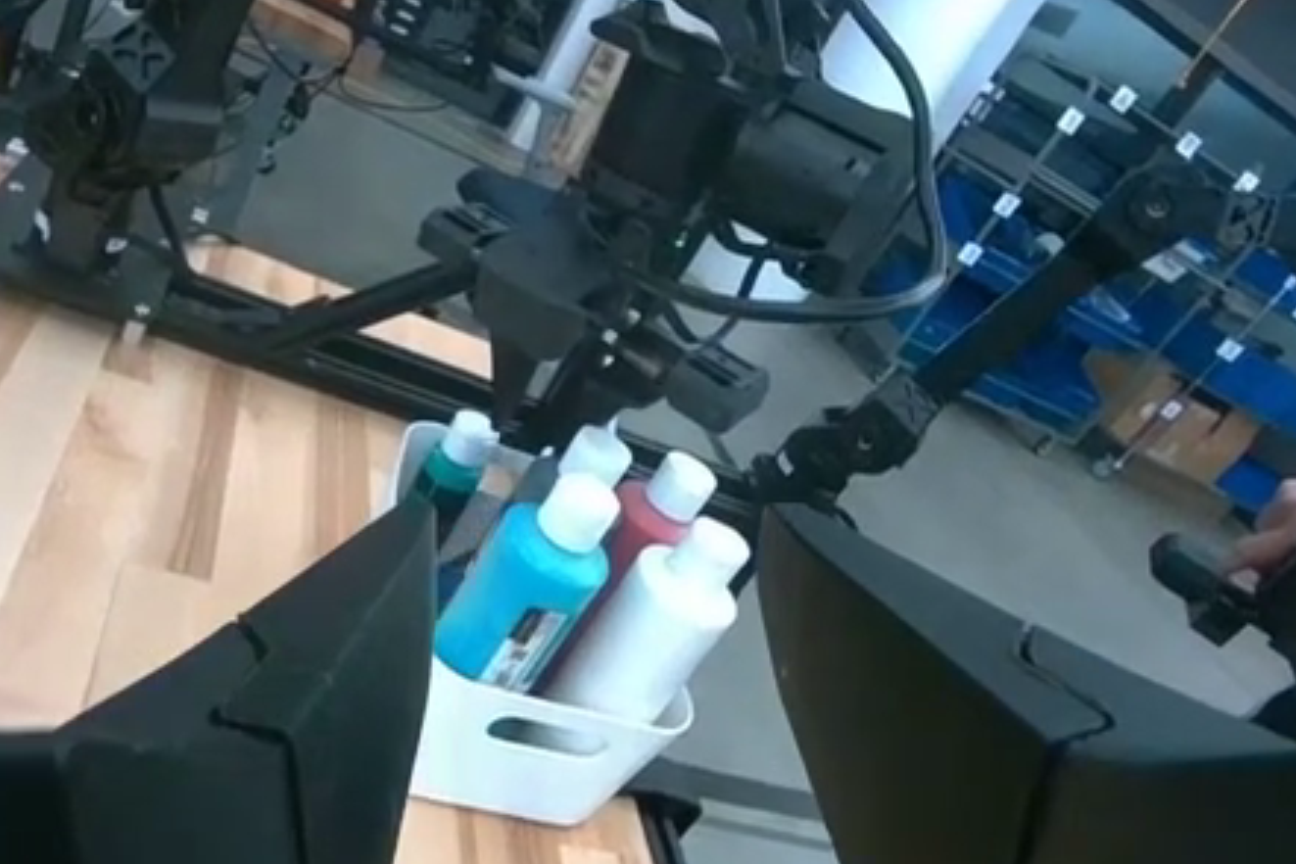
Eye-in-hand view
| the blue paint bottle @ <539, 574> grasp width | 0.046 meters |
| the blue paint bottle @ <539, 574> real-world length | 0.098 meters |
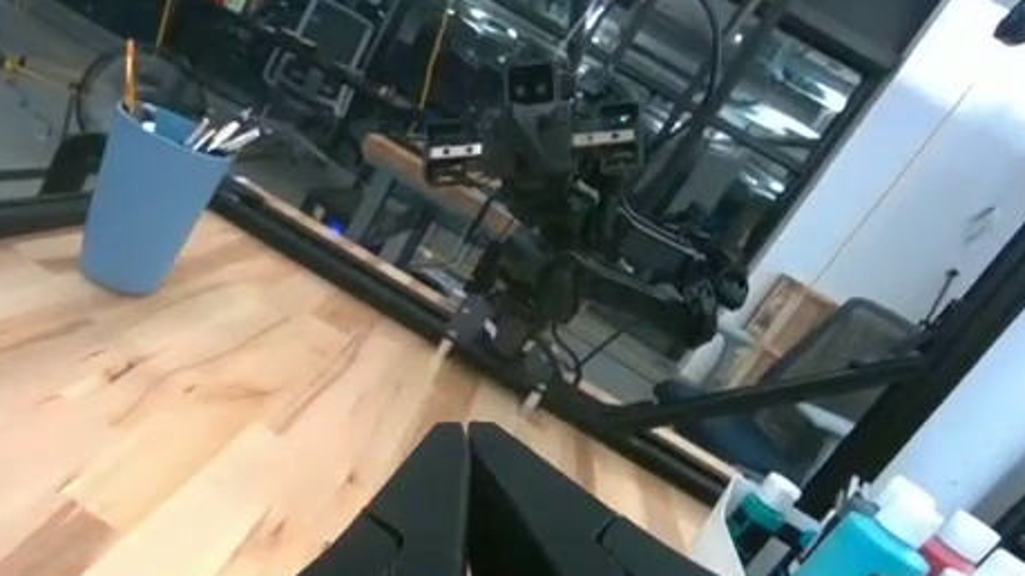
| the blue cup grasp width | 0.069 meters |
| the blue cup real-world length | 0.138 meters |
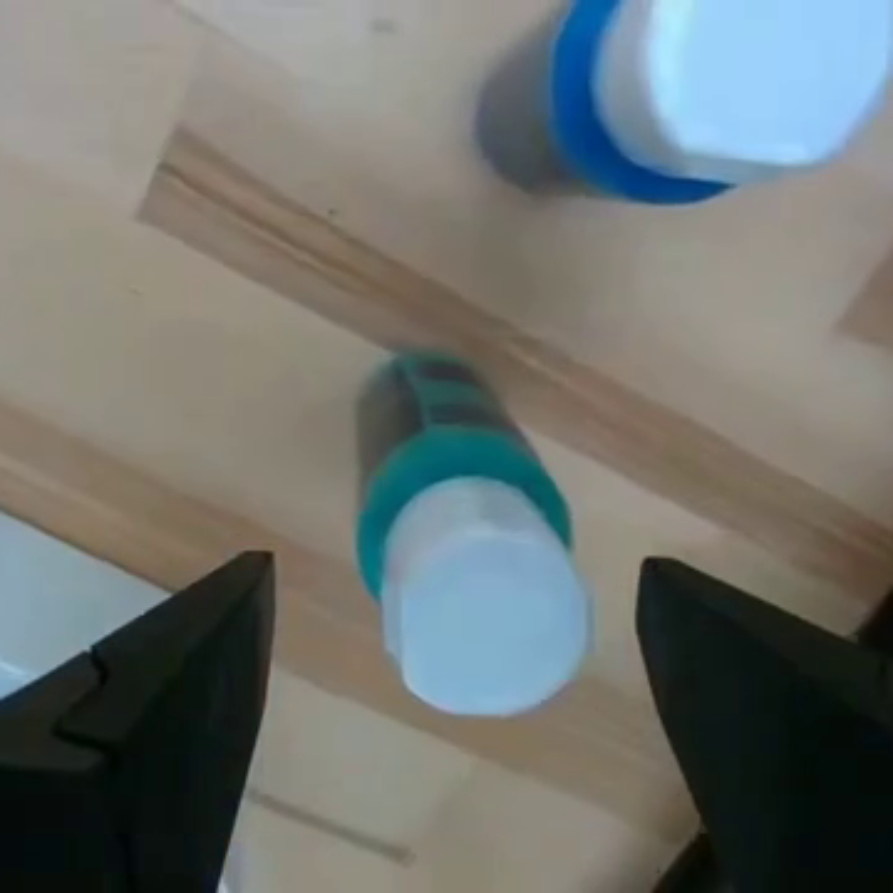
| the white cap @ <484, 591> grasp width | 0.027 meters |
